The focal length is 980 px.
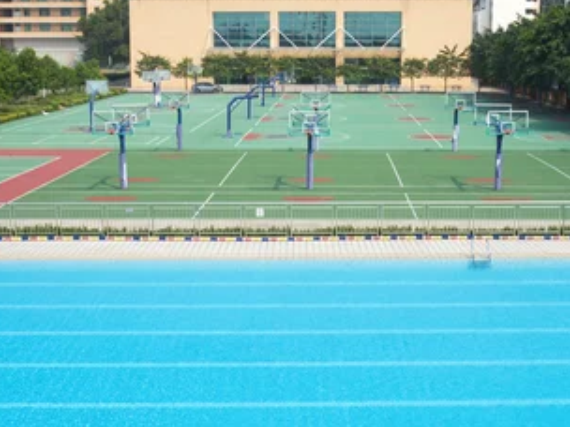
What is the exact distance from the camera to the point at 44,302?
20.7 m

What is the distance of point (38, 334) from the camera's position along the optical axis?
18609 mm

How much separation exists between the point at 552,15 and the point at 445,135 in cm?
1658

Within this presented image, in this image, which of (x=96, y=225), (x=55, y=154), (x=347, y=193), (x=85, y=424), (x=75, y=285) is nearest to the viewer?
(x=85, y=424)

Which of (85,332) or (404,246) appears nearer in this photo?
(85,332)

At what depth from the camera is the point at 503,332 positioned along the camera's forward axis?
60.3 ft

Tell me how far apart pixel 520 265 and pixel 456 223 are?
3.41 meters

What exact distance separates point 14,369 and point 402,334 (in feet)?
22.9

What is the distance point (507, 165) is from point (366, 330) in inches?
913

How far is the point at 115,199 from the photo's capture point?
31963 mm

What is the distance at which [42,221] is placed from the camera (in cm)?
2708

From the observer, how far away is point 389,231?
25.9 metres

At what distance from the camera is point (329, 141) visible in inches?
1943

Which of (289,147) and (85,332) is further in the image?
(289,147)

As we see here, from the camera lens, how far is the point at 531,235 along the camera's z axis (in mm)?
25609

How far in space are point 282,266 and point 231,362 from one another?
6506 millimetres

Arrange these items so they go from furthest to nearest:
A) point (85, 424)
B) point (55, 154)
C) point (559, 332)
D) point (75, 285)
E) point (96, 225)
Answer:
point (55, 154) > point (96, 225) > point (75, 285) > point (559, 332) > point (85, 424)

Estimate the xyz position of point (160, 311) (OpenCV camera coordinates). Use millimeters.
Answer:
(-2522, 1995, 19949)

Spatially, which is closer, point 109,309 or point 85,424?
point 85,424

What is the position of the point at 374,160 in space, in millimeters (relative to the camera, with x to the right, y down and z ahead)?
(3808, -2281, 41869)

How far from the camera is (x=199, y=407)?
1493 centimetres

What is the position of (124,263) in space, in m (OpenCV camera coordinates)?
(-3.87, 1.20, 23.80)

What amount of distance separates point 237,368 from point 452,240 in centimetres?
1016
